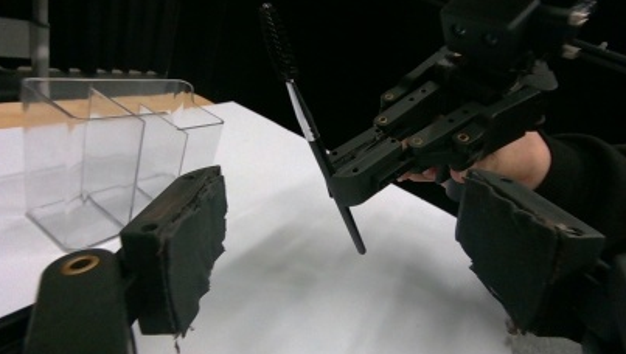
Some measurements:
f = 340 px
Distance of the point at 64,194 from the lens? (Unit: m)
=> 0.210 m
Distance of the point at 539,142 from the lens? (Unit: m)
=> 0.215 m
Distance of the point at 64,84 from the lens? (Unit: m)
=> 0.221 m
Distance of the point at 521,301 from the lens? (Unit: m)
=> 0.072 m
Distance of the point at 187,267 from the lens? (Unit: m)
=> 0.074 m
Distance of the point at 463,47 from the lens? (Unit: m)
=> 0.184 m
